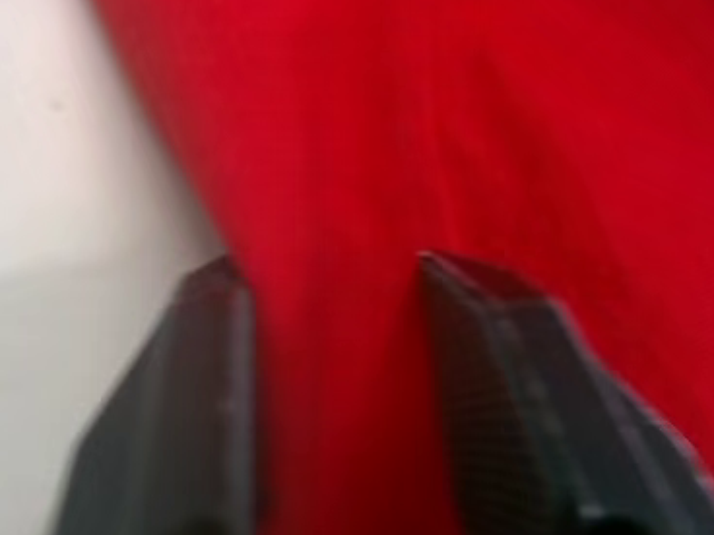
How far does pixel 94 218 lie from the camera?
9.2 cm

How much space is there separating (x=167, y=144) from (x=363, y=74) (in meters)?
0.03

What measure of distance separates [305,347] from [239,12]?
4.4 cm

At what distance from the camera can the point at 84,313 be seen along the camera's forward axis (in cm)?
8.9

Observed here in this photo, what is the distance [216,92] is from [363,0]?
0.093 ft

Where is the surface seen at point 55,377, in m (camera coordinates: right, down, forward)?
(-0.035, 0.013, 0.086)

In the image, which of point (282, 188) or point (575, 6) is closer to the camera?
point (282, 188)

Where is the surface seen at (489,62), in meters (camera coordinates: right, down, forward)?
(0.020, -0.031, 0.117)

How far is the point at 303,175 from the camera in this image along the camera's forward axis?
0.09 metres

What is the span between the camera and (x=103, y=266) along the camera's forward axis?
91 mm

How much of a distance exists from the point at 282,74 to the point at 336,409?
42mm

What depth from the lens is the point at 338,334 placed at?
0.295 ft

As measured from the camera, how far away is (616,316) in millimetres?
110

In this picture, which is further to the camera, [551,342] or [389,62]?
[389,62]

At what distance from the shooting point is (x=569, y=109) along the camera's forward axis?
0.12 m

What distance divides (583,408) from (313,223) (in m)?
0.04

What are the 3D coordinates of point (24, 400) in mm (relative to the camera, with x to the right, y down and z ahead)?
(-38, 15, 84)

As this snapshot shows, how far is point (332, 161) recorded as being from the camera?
9.7 cm

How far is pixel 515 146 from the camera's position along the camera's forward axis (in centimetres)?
11.3

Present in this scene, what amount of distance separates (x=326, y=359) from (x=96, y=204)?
35 millimetres
